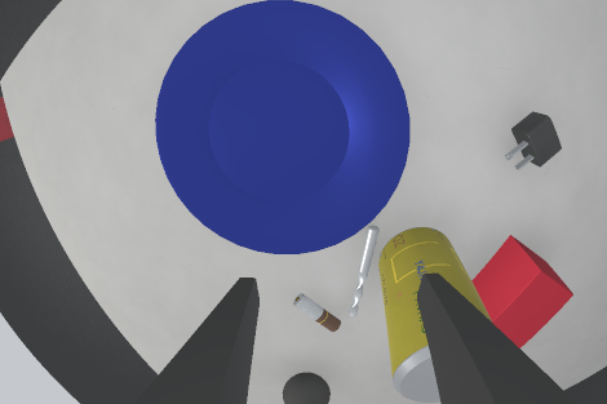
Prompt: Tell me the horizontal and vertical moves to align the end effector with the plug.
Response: right: 146 mm, then up: 46 mm

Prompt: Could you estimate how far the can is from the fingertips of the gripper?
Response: about 69 mm

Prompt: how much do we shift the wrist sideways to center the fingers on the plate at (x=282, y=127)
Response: left: 33 mm

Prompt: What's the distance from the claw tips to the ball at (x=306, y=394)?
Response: about 242 mm

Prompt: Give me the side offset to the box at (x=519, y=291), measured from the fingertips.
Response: right: 150 mm

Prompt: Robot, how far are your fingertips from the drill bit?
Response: about 130 mm

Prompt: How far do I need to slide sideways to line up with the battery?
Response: left: 6 mm

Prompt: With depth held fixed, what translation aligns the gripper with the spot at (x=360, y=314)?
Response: right: 37 mm, then down: 141 mm

